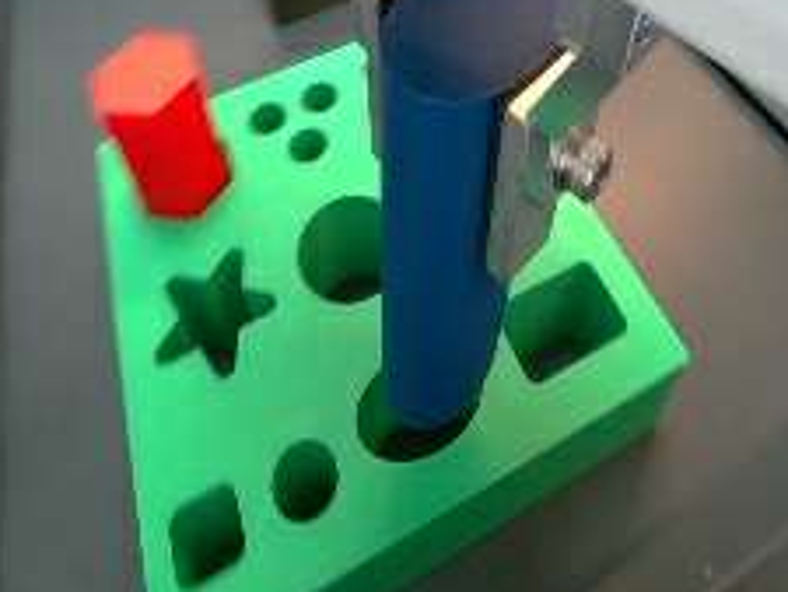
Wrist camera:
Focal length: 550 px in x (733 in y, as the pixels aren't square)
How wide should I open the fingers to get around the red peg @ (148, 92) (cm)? The red peg @ (148, 92): about 4.0 centimeters.
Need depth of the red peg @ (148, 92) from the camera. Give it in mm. Around 250 millimeters.
